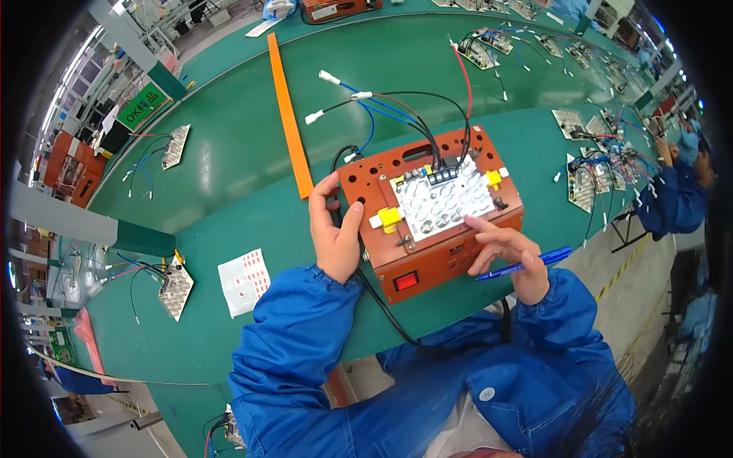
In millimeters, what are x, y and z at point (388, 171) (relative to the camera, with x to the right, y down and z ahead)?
(28, -85, 315)

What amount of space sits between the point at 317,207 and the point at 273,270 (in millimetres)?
157

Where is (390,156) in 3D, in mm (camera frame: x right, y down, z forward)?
(34, -114, 330)

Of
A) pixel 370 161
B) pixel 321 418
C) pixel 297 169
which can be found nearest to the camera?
pixel 321 418

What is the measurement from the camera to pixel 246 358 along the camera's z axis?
27.6 centimetres

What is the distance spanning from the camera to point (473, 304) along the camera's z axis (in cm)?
36.4

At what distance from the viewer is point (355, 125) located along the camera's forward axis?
422mm

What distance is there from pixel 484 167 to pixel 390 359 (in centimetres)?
47.7

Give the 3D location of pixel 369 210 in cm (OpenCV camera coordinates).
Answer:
(0.2, -3.2, 31.1)

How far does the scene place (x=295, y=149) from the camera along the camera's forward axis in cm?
40.5

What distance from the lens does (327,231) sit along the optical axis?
30.3 cm

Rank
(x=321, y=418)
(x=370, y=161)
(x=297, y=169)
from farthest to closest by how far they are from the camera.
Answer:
1. (x=297, y=169)
2. (x=370, y=161)
3. (x=321, y=418)

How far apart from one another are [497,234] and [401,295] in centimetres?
16.7

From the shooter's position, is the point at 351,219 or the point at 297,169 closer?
the point at 351,219

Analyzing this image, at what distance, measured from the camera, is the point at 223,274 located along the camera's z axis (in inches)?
15.09

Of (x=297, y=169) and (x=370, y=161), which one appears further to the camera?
(x=297, y=169)

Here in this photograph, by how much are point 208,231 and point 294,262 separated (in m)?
0.211

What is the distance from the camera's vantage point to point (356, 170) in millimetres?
325

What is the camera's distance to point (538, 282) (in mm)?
227

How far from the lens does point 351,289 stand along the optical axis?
0.319 m

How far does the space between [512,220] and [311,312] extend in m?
0.325

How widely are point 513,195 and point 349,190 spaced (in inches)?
9.84
